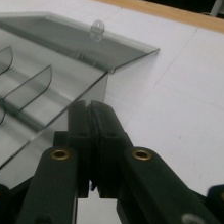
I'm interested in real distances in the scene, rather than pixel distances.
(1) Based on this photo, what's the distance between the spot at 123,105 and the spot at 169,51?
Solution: 116 millimetres
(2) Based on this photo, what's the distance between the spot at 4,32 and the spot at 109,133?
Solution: 198 millimetres
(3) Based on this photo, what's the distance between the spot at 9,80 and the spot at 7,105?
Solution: 58 millimetres
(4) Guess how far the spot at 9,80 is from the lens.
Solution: 221 millimetres
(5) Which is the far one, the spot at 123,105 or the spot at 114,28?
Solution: the spot at 114,28
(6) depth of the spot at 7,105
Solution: 174 millimetres
